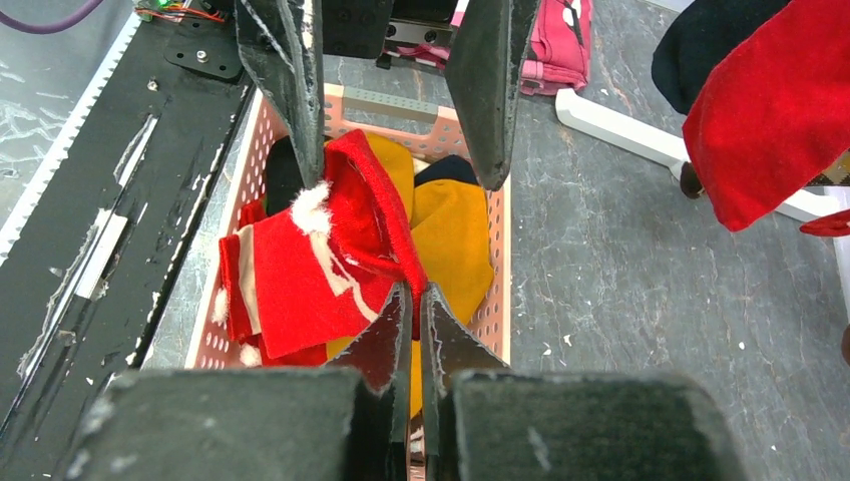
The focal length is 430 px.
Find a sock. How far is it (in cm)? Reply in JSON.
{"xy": [766, 132], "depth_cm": 19.9}
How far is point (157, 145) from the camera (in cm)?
38.6
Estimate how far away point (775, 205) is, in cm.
20.8
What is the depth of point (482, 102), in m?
0.167
